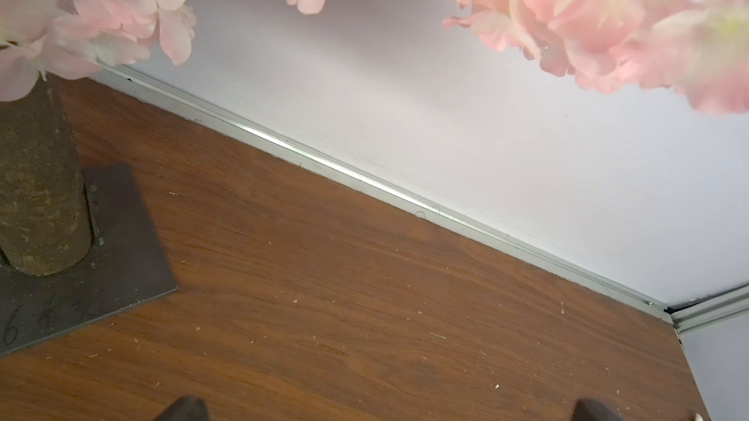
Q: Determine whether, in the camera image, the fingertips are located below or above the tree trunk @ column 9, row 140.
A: Below.
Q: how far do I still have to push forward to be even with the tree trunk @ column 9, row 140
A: About 11.3 cm.
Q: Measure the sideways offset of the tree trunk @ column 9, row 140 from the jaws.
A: 19.0 cm left.
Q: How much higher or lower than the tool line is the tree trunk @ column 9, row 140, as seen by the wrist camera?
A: 2.5 cm up.
